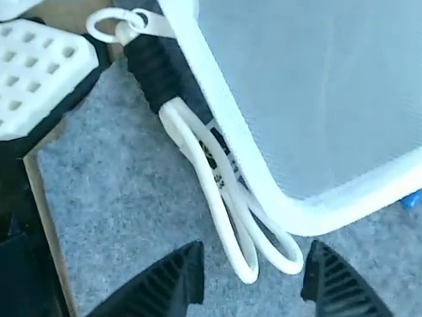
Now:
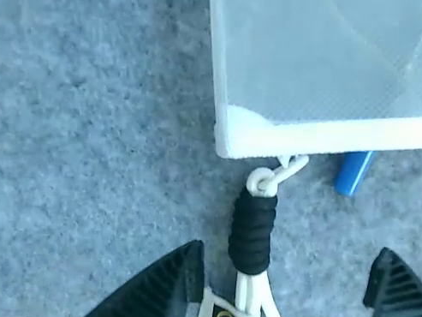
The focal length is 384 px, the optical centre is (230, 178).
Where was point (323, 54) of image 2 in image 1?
[409, 90]
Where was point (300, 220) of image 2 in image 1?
[368, 227]
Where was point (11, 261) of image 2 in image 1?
[112, 221]
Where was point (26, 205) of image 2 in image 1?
[139, 173]
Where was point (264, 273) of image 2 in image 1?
hidden
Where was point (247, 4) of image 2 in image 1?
[355, 41]
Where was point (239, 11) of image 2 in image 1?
[348, 45]
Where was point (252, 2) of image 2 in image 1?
[360, 40]
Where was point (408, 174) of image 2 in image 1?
out of view
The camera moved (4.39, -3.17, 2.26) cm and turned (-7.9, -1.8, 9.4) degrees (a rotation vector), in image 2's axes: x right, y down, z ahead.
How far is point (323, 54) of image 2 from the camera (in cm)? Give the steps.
Same point in image 1: (409, 90)
Lens distortion: small
Corrected for the turn = (409, 90) rotated by (7.9, 1.8, -9.4) degrees = (411, -1)
Disparity in x = 411 - 323 = 88 px
Pixels from centre = 411 - 230 = 181 px
Depth = (focal length * move right - pixels from centre * move ahead) / disparity = (384 * 4.39 - 181 * 2.26) / 88 = (1685.76 - 409.06) / 88 = 1276.7 / 88 = 14.5 cm
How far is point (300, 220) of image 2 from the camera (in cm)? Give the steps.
Same point in image 1: (368, 227)
Lens distortion: small
Corrected for the turn = (368, 227) rotated by (7.9, 1.8, -9.4) degrees = (383, 150)
Disparity in x = 383 - 300 = 83 px
Pixels from centre = 383 - 230 = 153 px
Depth = (focal length * move right - pixels from centre * move ahead) / disparity = (384 * 4.39 - 153 * 2.26) / 83 = (1685.76 - 345.78) / 83 = 1339.98 / 83 = 16.1 cm
